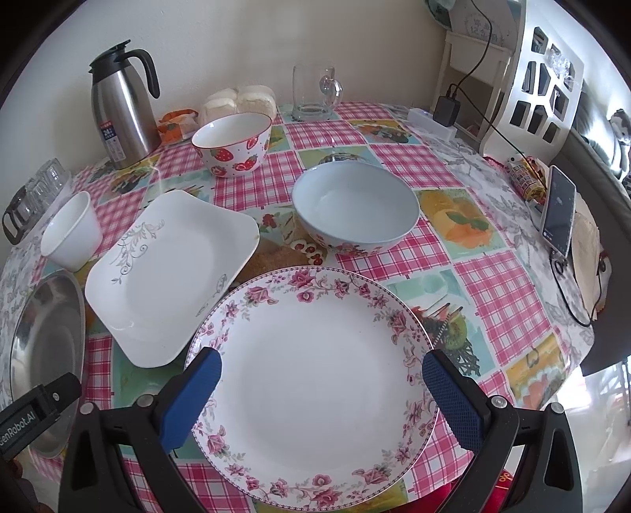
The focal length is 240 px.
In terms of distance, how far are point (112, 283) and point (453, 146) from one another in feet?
2.041

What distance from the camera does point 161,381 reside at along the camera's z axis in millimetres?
162

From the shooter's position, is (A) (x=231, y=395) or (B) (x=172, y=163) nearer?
(A) (x=231, y=395)

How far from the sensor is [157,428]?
0.172 feet

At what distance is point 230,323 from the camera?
17.9 centimetres

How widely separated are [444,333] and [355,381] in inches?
3.71

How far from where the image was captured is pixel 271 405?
0.521ft

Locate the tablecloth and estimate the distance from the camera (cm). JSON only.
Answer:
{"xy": [398, 257], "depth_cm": 23.9}

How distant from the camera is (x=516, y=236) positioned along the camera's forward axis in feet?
0.896

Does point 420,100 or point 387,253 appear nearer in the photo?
point 387,253

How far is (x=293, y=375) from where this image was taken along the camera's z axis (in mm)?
172

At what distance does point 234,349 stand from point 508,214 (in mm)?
427

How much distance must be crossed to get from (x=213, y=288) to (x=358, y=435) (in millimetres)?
167

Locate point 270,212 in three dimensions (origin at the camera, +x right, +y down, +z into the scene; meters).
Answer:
(-0.056, -0.075, 0.264)

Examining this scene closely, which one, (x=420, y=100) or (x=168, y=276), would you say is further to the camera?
(x=420, y=100)

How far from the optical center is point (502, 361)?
0.180m

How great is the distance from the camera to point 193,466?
126 mm

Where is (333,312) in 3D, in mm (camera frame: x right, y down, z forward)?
(11, 28, 198)

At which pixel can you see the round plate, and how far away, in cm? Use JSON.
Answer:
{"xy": [316, 379], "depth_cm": 17.1}
